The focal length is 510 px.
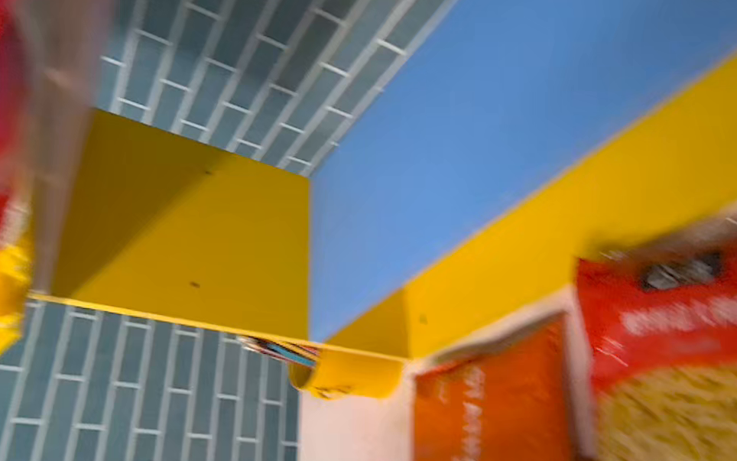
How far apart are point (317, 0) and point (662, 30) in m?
0.372

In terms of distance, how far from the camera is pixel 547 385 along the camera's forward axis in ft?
1.355

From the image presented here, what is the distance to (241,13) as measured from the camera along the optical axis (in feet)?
1.865

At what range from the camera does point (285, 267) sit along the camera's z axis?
57.0 centimetres

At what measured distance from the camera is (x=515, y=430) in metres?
0.395

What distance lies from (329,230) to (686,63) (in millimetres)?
370

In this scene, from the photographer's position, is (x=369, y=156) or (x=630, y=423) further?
(x=369, y=156)

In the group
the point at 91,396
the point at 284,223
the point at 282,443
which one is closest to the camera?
the point at 284,223

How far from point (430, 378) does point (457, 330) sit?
60mm

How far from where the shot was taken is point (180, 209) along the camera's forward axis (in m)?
0.530

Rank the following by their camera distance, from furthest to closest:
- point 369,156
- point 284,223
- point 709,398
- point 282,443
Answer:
point 282,443
point 284,223
point 369,156
point 709,398

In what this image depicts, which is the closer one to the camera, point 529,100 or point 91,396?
point 529,100

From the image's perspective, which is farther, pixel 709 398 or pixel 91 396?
pixel 91 396

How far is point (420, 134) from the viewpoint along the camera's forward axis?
0.455 metres

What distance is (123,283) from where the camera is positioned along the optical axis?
1.532 feet

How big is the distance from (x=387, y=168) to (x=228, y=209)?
0.190 meters

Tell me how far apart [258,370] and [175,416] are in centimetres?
15.9

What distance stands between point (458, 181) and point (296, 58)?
32.2cm

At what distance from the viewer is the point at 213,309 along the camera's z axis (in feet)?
1.655

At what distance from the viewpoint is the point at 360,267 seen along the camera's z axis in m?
0.493

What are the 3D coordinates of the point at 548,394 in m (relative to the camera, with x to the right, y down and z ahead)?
(0.139, 0.120, 0.409)

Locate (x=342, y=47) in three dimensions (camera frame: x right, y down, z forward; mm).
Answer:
(-32, -199, 614)

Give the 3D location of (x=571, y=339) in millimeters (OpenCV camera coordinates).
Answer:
(170, 87, 447)
